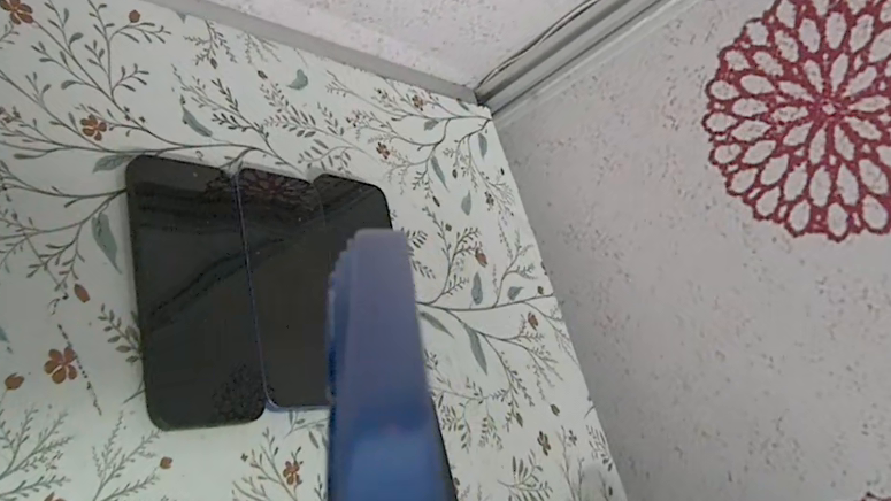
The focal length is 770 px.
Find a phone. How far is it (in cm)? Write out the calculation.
Location: (187, 228)
Edge pixels: (180, 163), (208, 425)
Span in pixels = sqrt((208 - 180)**2 + (425 - 163)**2) = 263 px
Physical span ~ 14.1 cm
Distance from the camera = focal length * physical span / span in pixels = 770 * 14.1 / 263 = 41.3 cm
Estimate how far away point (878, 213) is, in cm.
62.2
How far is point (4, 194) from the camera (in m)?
0.375
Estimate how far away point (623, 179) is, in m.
0.765
